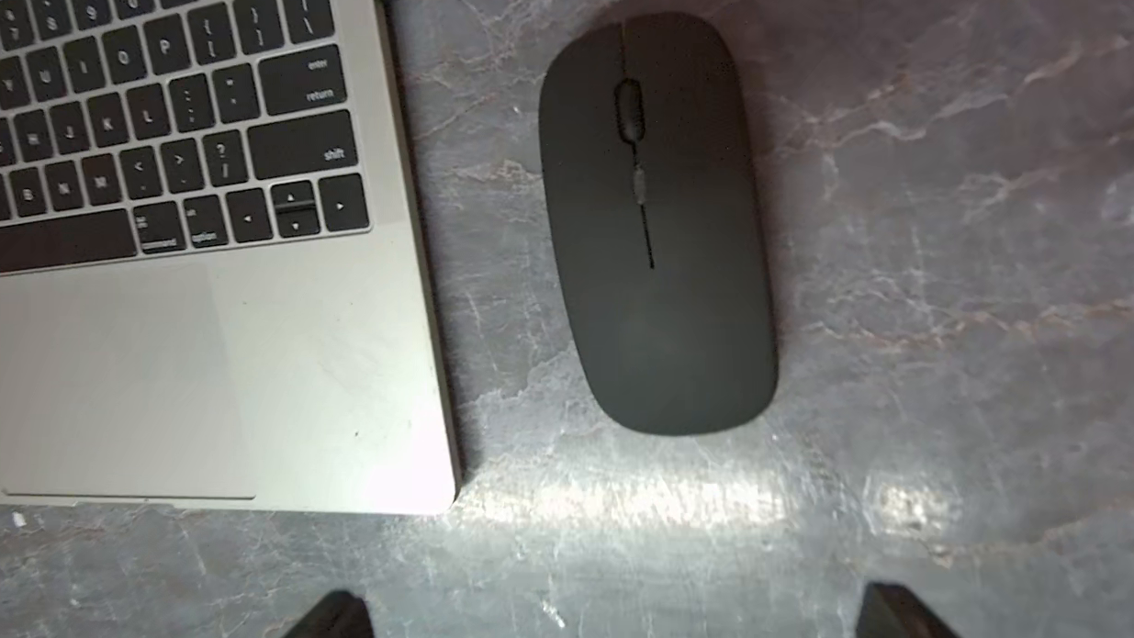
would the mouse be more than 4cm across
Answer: Yes.
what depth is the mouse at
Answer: About 16.6cm from the camera.
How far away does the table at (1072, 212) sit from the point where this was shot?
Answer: I'd say 15.8cm.
